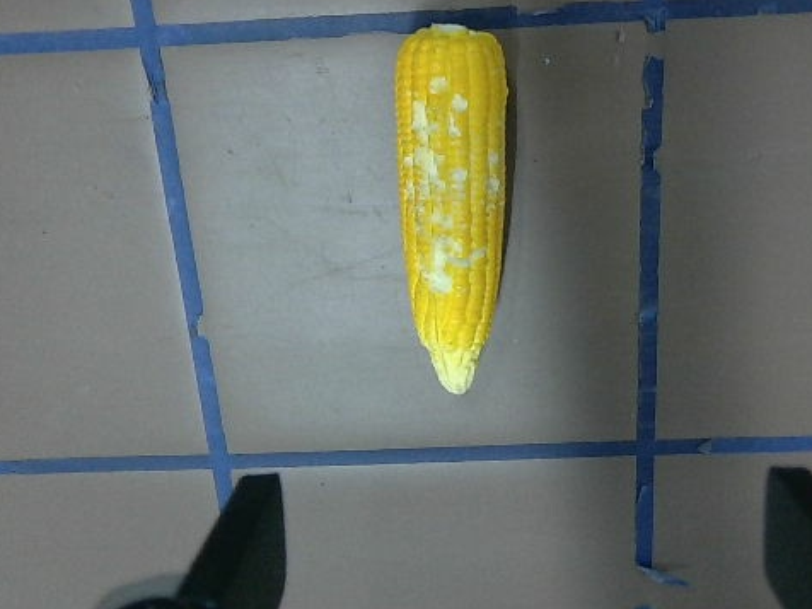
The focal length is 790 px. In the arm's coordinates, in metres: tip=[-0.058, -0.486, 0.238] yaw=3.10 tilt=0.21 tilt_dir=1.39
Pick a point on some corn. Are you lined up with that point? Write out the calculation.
Corn: at (452, 222)
Where the gripper would land: (496, 192)
Gap right in the image ≈ -0.021 m
Gap up in the image ≈ -0.012 m
Image right, in the arm's axes = (cos(yaw), sin(yaw)) = (cos(3.10), sin(3.10)) = (-0.999, 0.042)
Image up, in the arm's axes = (-sin(yaw), cos(yaw)) = (-0.042, -0.999)
Move = gap right × image right + gap up × image up = -0.021 × (-0.999, 0.042) + (-0.012) × (-0.042, -0.999) = (0.021, 0.011) m
Target = tip + move = (-0.058, -0.486) + (0.021, 0.011) = (-0.037, -0.475) m
Distance to move = √(0.021² + 0.011²) = 0.024 m
Lined up (within 0.02 m)? 0.024 ≥ 0.02, so no
